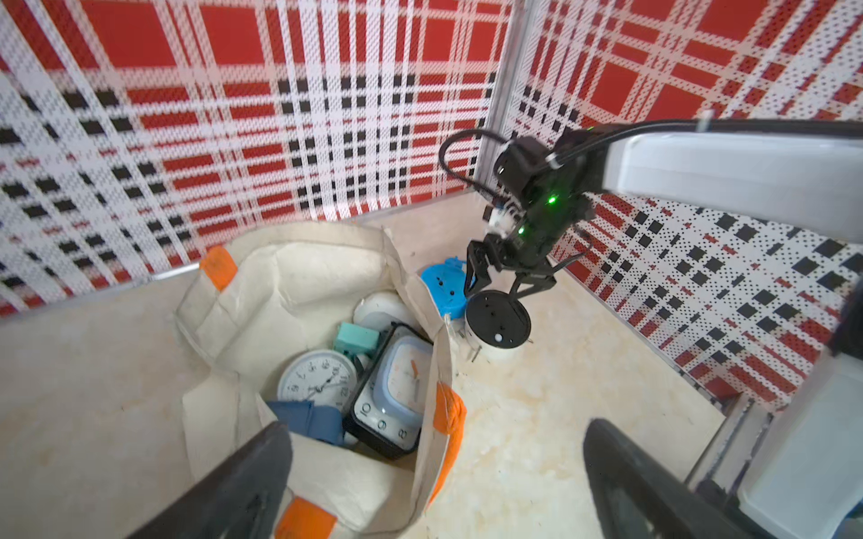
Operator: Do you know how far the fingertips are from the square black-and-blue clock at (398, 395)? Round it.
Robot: Roughly 28 cm.
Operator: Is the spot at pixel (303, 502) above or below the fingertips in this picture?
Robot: Below.
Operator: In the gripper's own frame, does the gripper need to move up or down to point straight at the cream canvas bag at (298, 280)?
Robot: Down.
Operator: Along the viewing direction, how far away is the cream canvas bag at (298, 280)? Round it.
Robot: Roughly 42 cm.
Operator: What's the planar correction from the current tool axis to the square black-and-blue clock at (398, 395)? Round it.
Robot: Left: 4 cm / down: 20 cm.
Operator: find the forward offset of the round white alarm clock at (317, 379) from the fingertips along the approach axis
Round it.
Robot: Roughly 24 cm.
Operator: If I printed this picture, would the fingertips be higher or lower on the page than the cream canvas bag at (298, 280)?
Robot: Lower.
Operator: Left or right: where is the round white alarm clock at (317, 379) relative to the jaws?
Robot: Left.
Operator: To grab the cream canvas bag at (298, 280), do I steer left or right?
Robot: Left.
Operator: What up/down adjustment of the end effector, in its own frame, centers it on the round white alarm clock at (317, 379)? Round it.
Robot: Down: 23 cm.
